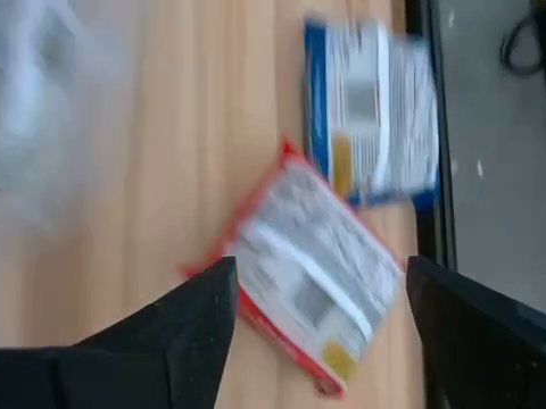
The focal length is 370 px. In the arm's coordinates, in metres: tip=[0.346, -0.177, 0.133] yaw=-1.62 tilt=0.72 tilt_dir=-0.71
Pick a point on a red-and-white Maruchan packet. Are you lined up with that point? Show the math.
Red-and-white Maruchan packet: pixel (321, 274)
Spot straight below the gripper: (204, 272)
Offset right in the image ≈ 0.059 m
Offset up in the image ≈ -0.001 m
Image right, in the arm's axes = (cos(yaw), sin(yaw)) = (cos(-1.62), sin(-1.62)) = (-0.049, -0.999)
Image up, in the arm's axes = (-sin(yaw), cos(yaw)) = (0.999, -0.049)
Move = offset right * image right + offset up * image up = 0.059 * (-0.049, -0.999) + (-0.001) * (0.999, -0.049) = (-0.004, -0.059) m
Goal = tip + move = (0.346, -0.177) + (-0.004, -0.059) = (0.342, -0.236) m
Distance to move = sqrt((-0.004)^2 + (-0.059)^2) = 0.059 m
Lined up (within 0.02 m)? 0.059 >= 0.02, so no
